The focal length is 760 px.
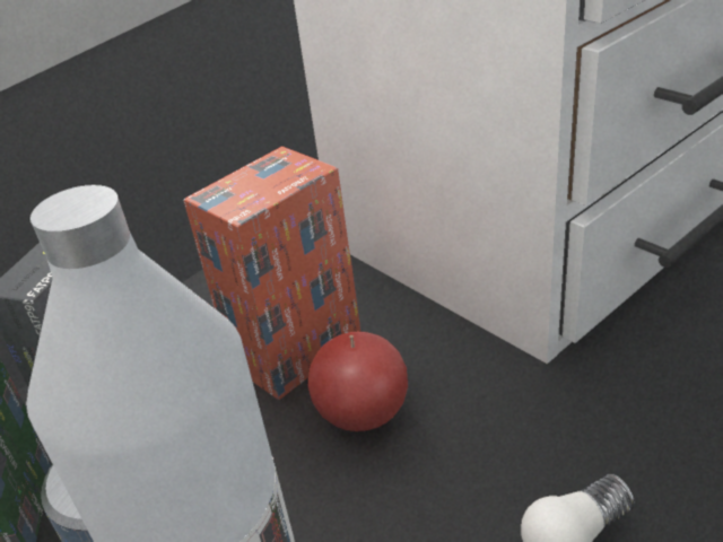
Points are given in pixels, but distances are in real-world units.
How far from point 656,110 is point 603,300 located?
0.156 meters

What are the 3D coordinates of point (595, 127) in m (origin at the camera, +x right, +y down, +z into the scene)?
(0.154, -0.095, 0.503)

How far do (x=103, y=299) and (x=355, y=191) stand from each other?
45.5cm

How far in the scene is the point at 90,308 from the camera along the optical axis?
271mm

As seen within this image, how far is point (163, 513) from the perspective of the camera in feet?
0.990

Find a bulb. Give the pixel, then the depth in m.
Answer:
(577, 513), 0.461 m

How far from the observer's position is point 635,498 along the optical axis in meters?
0.509

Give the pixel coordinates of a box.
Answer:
(278,262)

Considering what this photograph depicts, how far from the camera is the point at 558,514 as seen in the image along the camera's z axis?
1.501 ft

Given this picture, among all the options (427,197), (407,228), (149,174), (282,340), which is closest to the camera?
(282,340)

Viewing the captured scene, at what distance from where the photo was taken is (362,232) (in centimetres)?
73.5

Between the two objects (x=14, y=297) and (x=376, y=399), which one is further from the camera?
(x=376, y=399)

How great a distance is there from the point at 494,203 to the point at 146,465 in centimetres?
36.3

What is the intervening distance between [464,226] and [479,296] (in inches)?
2.61

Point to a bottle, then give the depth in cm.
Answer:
[145, 391], 27.8 cm

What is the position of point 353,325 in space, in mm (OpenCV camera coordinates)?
(-7, 47, 653)

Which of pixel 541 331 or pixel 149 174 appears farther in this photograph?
pixel 149 174

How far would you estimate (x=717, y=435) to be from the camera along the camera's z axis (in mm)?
543

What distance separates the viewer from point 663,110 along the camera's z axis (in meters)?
0.559

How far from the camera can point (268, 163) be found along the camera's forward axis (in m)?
0.586
